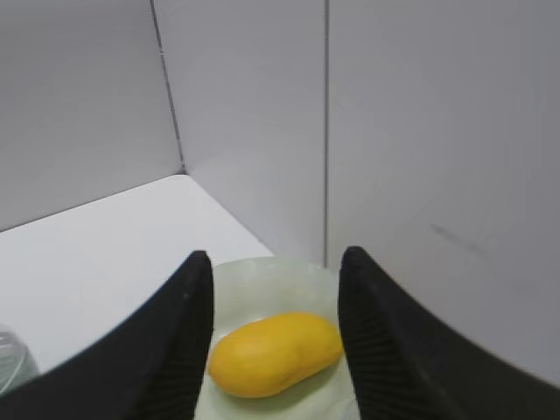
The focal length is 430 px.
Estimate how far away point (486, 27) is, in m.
0.227
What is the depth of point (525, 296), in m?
0.257
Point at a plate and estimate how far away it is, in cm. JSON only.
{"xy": [263, 283], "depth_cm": 46.6}
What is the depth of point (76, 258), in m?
0.595
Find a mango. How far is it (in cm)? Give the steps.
Position in the image: (273, 354)
Edges: (216, 384), (330, 322)
Size in the image = √((330 - 216)² + (384 - 322)²) = 130 px
Actual size ≈ 11.4 cm
Depth = focal length · actual size / size in the image = 430 · 11.4 / 130 = 37.7 cm
